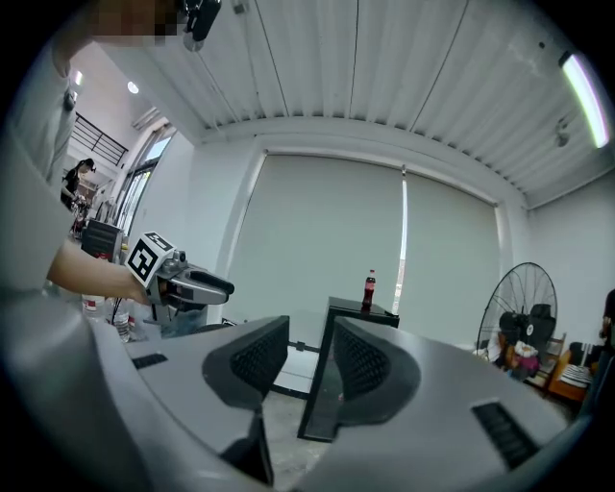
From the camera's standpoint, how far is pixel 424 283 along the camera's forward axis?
48.67 inches

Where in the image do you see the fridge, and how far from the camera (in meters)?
(370, 311), 0.759 meters

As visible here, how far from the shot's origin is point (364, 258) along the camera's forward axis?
1.365m

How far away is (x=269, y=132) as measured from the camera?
4.862 feet

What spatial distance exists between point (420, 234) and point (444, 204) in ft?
1.938

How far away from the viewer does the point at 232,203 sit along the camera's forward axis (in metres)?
1.365

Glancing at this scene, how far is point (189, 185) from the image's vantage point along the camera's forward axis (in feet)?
4.942

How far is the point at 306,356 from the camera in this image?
1.234 m

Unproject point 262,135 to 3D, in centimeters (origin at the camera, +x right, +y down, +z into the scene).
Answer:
(-61.0, -138.8, 151.6)

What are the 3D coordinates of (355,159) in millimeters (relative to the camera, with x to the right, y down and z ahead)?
(517, -1040, 1538)

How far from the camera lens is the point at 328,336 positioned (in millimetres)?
689

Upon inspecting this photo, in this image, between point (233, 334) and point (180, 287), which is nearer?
point (233, 334)

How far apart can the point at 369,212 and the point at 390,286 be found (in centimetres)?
77.7

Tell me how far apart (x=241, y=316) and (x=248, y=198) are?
52.48 inches

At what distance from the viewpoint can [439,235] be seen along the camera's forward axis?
1297 millimetres

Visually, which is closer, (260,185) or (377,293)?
(377,293)

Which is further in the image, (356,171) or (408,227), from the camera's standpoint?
(356,171)

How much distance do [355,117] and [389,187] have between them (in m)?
0.903
